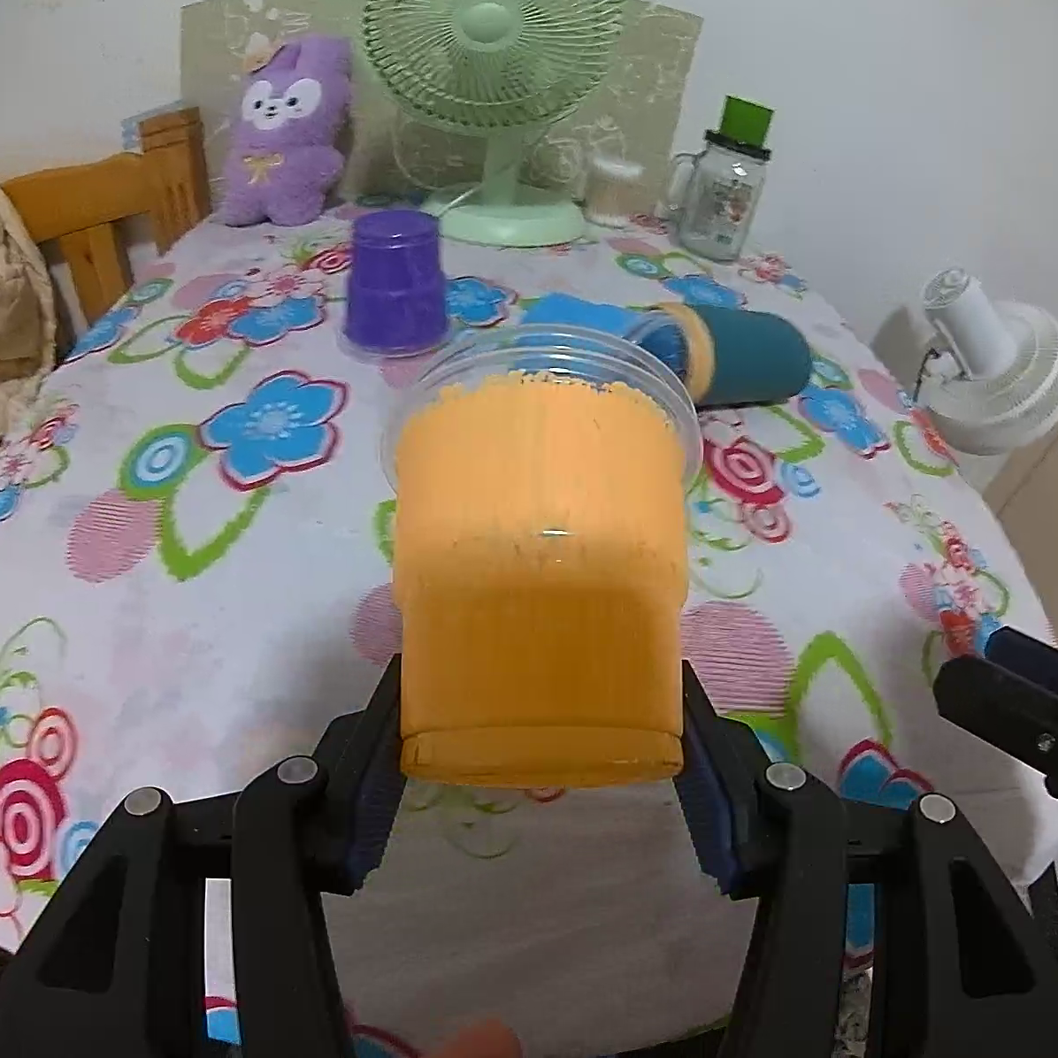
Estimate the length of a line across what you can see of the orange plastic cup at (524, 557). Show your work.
Real span ≈ 5.5 cm
Endpoints: (391, 562), (687, 552)
Span in pixels = √((687 - 391)² + (562 - 552)²) = 296 px
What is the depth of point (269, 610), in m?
0.197
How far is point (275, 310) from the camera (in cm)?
34.4
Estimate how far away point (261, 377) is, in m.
0.291
